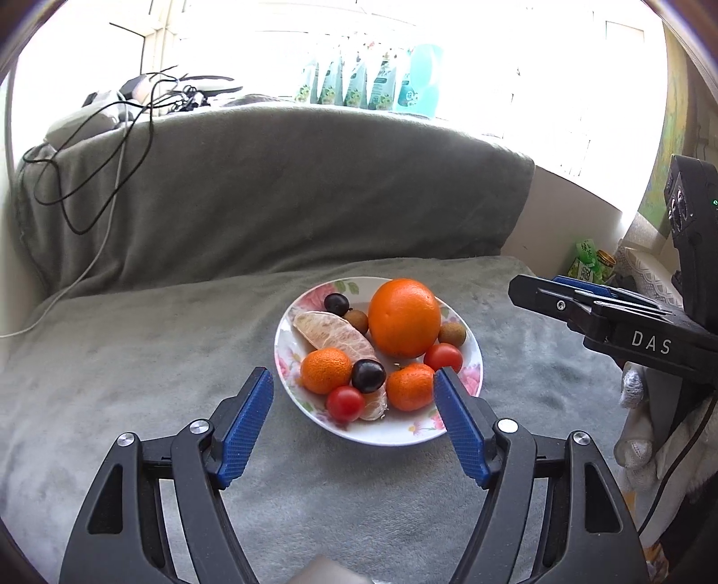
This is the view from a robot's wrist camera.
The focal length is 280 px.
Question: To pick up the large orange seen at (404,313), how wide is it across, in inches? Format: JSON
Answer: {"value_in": 2.4}

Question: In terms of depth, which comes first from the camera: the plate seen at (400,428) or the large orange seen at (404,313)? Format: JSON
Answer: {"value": "plate"}

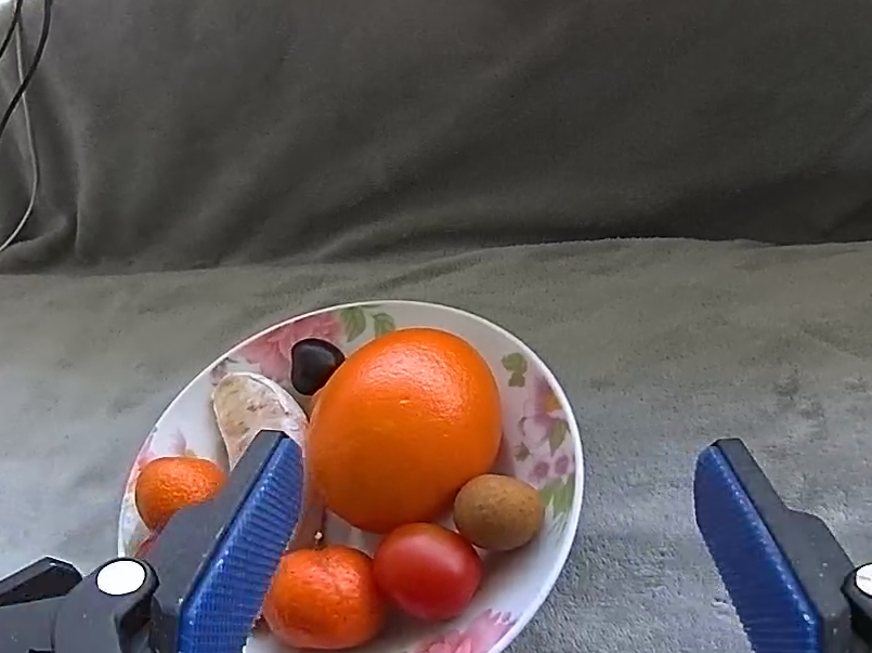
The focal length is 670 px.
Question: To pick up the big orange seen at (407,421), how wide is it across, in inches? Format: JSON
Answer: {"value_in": 2.9}

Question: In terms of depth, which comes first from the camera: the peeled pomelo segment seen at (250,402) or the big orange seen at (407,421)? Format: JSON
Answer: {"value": "big orange"}

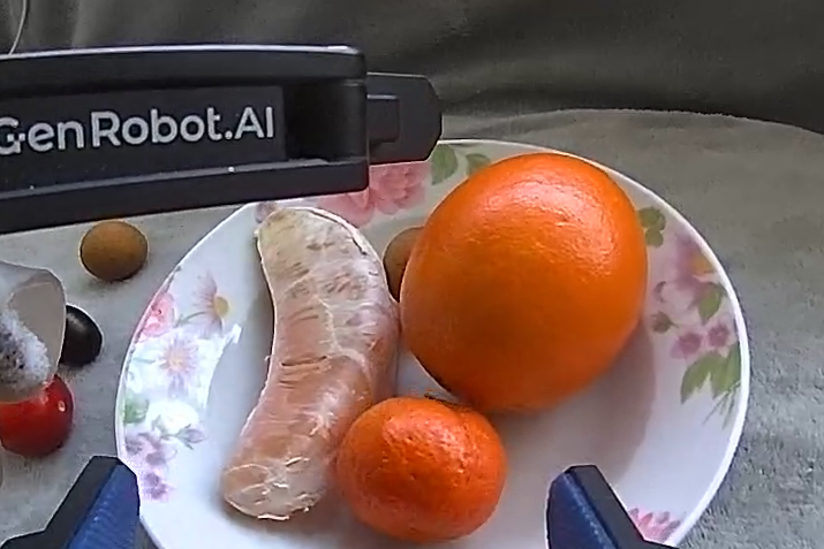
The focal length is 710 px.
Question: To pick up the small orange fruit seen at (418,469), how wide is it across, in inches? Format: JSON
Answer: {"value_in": 1.6}

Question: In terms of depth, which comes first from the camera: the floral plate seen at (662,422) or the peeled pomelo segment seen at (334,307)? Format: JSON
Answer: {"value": "floral plate"}

